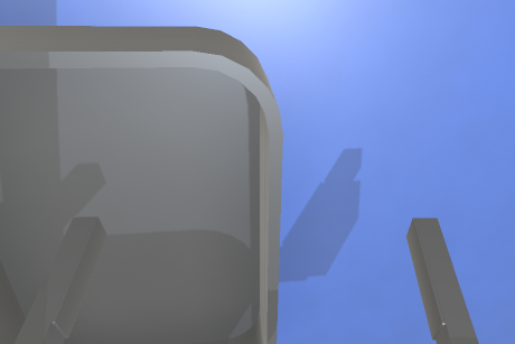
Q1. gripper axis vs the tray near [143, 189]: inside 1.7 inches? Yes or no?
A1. no

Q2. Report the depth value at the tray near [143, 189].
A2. 7.8 inches

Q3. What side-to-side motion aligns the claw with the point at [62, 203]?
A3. left 3.8 inches

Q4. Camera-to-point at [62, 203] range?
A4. 7.7 inches

